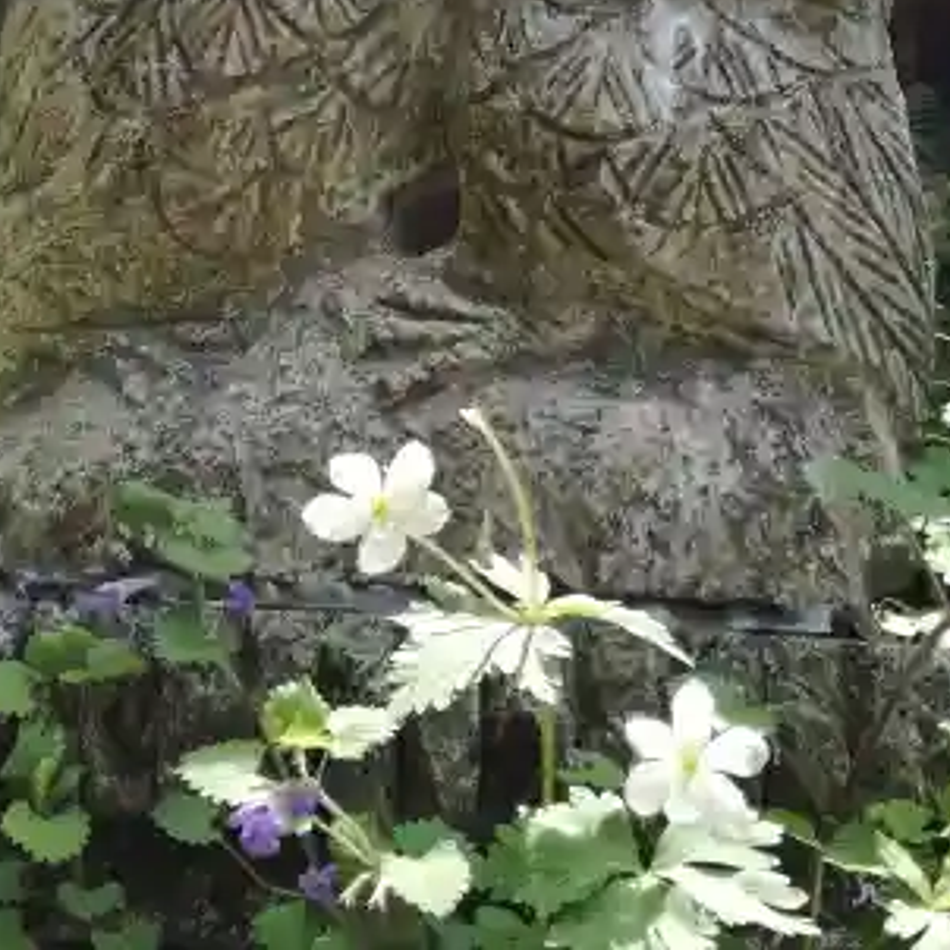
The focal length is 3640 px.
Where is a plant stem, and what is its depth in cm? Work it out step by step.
Location: (514, 486)
Endpoints: (479, 410), (536, 570)
Apparent size = √((536 - 479)² + (570 - 410)²) = 170 px
Real size ≈ 3.5 cm
Depth = focal length · real size / apparent size = 3640 · 3.5 / 170 = 74.9 cm
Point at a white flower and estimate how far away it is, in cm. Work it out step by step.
Location: (379, 504)
Endpoints: (309, 530), (429, 489)
Apparent size = √((429 - 309)² + (530 - 489)²) = 127 px
Real size ≈ 2.6 cm
Depth = focal length · real size / apparent size = 3640 · 2.6 / 127 = 74.5 cm
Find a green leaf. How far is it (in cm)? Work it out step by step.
Location: (564, 854)
Endpoints: (489, 885), (630, 825)
Apparent size = √((630 - 489)² + (885 - 825)²) = 153 px
Real size ≈ 3.1 cm
Depth = focal length · real size / apparent size = 3640 · 3.1 / 153 = 73.8 cm
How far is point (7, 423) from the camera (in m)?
0.965
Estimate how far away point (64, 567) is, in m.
0.912
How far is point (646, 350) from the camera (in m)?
0.942
